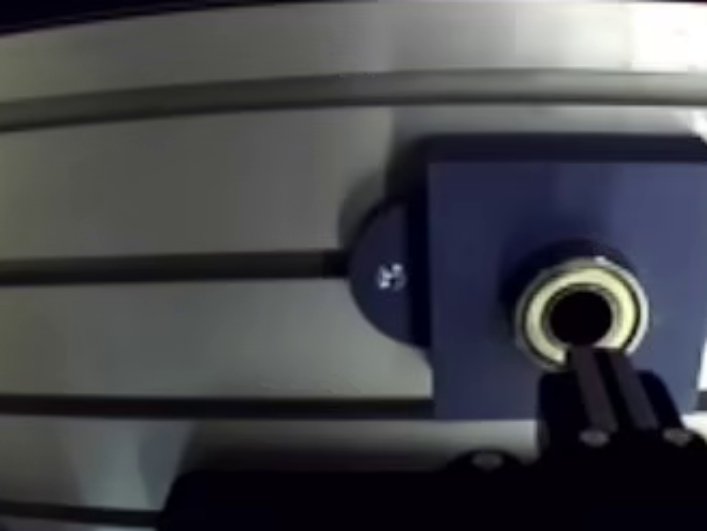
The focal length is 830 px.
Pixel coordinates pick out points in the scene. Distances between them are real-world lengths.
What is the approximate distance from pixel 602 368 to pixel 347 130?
9.7 centimetres

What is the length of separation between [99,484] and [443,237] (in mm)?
164

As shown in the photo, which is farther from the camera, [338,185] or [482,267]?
[338,185]

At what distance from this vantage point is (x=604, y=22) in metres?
0.20

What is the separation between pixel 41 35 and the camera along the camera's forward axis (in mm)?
214

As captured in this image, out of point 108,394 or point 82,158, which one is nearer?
point 82,158

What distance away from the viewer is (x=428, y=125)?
0.708 ft

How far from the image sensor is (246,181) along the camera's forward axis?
22.7cm

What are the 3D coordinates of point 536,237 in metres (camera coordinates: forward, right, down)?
(0.200, 0.045, -0.007)

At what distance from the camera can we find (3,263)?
0.25 metres

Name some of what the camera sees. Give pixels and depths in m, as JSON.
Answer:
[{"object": "housing", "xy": [480, 233], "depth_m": 0.202}]

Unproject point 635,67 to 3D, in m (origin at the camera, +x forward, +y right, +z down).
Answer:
(0.202, 0.072, -0.052)

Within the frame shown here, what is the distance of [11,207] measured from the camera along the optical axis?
0.24 m

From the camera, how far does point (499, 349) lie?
214 millimetres

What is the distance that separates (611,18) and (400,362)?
0.12 meters

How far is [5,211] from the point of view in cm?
23.8

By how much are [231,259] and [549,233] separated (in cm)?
9.6

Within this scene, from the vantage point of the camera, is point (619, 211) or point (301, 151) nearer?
point (619, 211)
